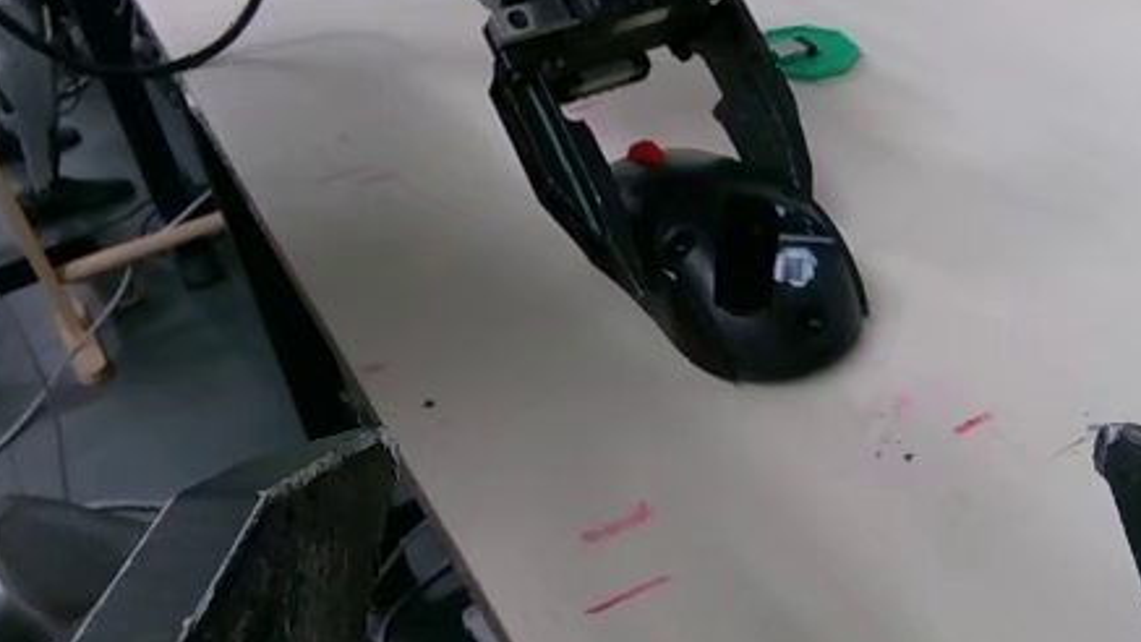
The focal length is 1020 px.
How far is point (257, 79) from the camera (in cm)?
45.5
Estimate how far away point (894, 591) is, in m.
0.234
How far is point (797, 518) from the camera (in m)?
0.252
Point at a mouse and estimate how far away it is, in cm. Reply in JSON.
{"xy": [758, 285], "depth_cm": 28.3}
